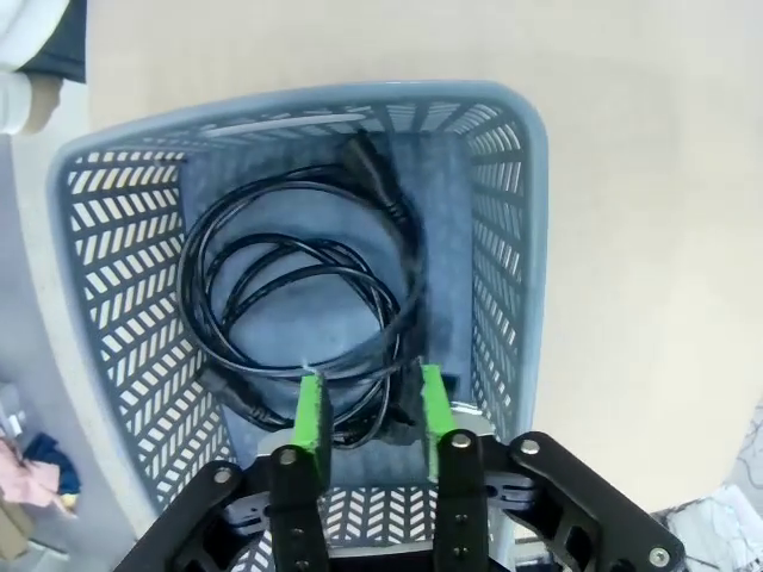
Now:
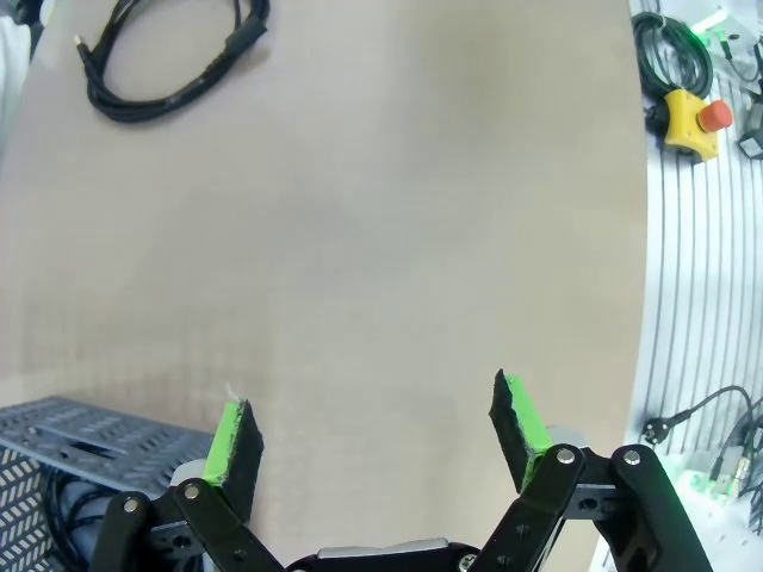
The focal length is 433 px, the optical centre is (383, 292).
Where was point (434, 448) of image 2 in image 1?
[658, 123]
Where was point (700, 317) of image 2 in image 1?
out of view
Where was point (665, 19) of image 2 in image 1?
out of view
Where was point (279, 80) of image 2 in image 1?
out of view
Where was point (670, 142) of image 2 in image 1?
out of view
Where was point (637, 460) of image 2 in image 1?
on the gripper
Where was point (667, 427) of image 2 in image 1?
out of view
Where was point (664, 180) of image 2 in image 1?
out of view
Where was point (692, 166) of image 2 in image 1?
out of view
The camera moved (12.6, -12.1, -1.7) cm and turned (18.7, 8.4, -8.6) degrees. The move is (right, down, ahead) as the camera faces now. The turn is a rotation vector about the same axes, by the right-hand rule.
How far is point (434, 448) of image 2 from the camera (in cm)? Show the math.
In image 1: (658, 123)
Lens distortion: too large to triangulate
Estimated depth ~ 31.1 cm
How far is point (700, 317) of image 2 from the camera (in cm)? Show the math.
In image 1: out of view, so can't triangulate
Estimated depth ~ 47.7 cm
